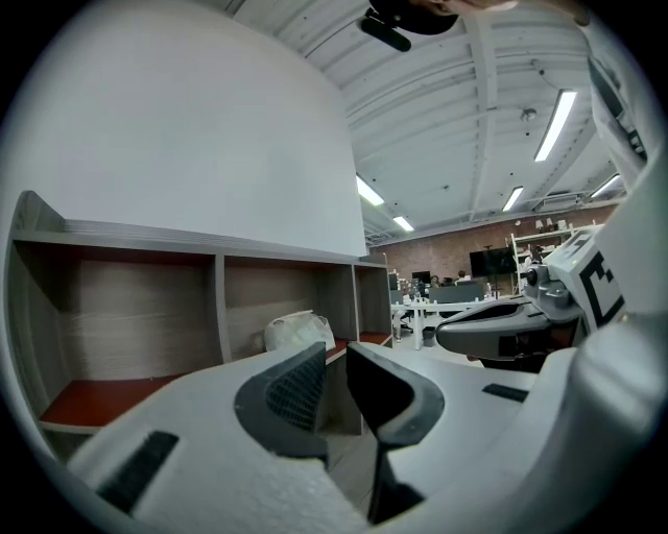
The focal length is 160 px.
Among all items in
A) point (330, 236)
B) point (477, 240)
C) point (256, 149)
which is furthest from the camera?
point (477, 240)

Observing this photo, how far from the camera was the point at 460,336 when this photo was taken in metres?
0.114

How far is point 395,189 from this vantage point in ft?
8.964

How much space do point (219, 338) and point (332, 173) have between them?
69.6 cm

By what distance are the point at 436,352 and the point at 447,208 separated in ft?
10.819

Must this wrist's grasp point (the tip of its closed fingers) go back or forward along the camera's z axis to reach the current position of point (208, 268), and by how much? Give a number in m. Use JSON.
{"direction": "forward", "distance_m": 0.103}

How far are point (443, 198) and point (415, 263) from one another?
82.98 inches

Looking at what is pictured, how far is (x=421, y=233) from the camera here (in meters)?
4.349

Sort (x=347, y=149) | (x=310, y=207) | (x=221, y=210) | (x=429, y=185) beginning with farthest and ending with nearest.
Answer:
(x=429, y=185) → (x=347, y=149) → (x=310, y=207) → (x=221, y=210)

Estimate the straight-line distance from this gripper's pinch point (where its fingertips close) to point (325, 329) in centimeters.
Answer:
25.3

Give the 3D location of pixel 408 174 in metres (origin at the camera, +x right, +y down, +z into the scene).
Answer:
(1.221, -1.524, 2.301)

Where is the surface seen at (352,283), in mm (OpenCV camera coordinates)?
(43, 46, 405)

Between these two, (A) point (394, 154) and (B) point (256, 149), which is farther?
(A) point (394, 154)

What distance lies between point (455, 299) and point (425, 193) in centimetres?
216.4

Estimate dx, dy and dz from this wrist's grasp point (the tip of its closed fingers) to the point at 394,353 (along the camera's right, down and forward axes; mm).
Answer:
(27, -1, -26)

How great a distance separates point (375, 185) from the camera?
2.611 metres

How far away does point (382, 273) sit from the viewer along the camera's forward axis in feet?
2.013

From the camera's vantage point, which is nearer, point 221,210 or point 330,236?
point 221,210

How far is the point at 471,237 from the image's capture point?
12.117 feet

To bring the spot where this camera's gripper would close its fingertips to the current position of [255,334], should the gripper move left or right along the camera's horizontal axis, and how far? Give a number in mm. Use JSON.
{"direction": "left", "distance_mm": 187}

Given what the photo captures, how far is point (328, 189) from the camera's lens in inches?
23.42

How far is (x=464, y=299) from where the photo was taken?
6.115ft

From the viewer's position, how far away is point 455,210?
3.383m

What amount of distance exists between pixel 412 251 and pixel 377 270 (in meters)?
4.562

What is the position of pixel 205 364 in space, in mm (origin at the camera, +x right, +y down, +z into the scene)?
(-247, 189, 219)

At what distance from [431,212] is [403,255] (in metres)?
1.574

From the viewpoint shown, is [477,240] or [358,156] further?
[477,240]
